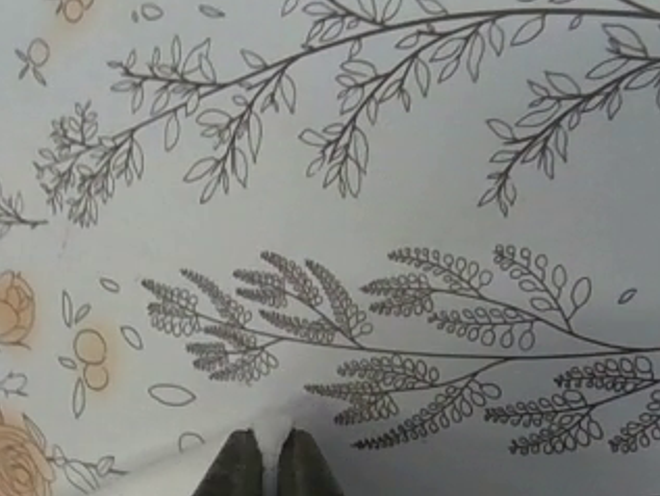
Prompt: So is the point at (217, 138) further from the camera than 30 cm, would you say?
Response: Nope.

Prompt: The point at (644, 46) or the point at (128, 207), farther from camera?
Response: point at (128, 207)

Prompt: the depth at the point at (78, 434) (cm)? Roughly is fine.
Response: 17

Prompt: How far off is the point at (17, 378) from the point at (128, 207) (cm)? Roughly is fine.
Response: 5

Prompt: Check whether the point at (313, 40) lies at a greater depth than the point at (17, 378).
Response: Nope.

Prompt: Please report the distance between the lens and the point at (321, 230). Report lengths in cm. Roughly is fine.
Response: 15

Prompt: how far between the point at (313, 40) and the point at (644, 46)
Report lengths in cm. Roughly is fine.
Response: 5

